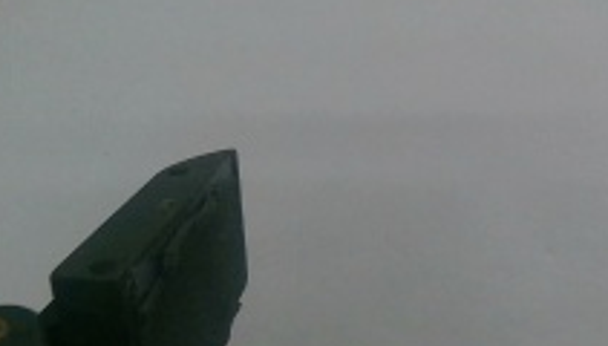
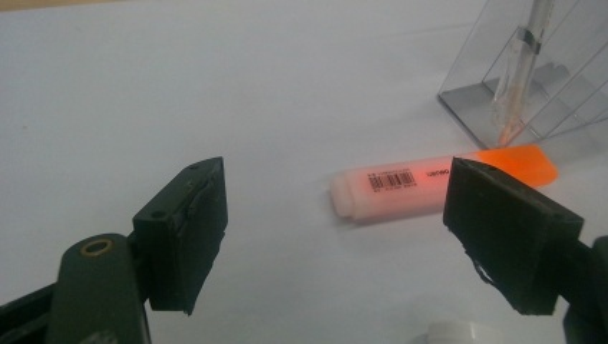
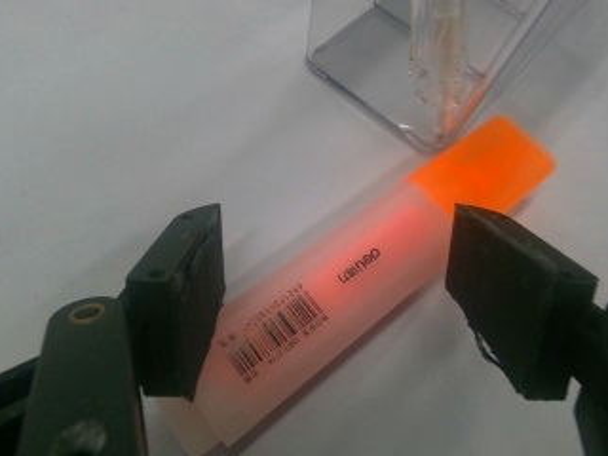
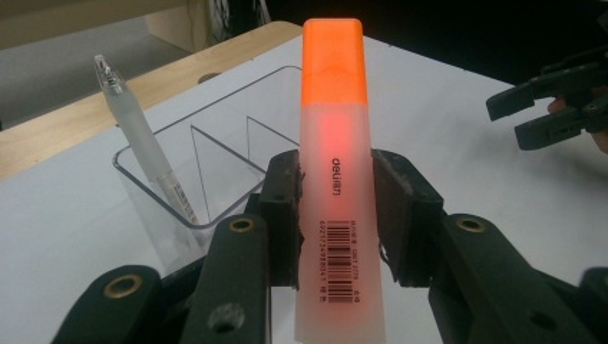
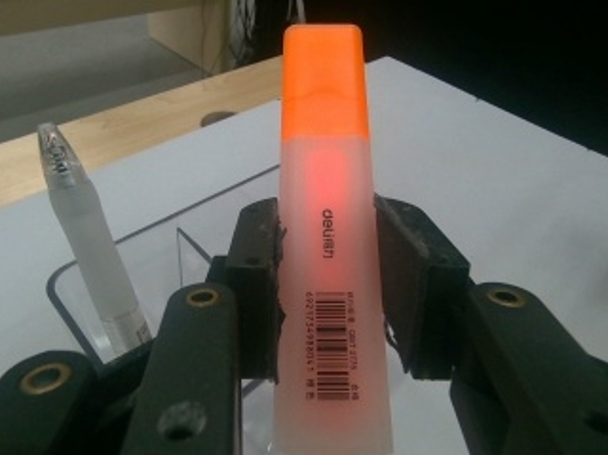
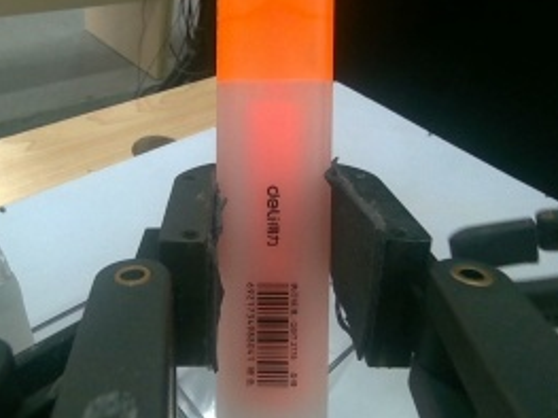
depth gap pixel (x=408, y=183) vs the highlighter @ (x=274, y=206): 34.3cm
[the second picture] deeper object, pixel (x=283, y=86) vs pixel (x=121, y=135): pixel (x=283, y=86)
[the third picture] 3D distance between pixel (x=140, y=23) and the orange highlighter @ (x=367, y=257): 12.2cm
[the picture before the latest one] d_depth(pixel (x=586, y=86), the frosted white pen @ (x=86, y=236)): 62.2cm
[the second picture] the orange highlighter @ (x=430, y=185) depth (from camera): 15.4cm
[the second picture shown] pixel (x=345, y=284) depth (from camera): 13.9cm
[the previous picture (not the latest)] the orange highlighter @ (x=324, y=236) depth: 9.0cm
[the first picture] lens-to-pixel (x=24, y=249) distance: 15.7cm
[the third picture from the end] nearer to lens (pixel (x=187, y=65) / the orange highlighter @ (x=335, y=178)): the orange highlighter @ (x=335, y=178)
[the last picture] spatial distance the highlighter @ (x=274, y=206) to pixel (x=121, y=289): 3.7cm
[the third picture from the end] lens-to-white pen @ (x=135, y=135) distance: 13.5cm
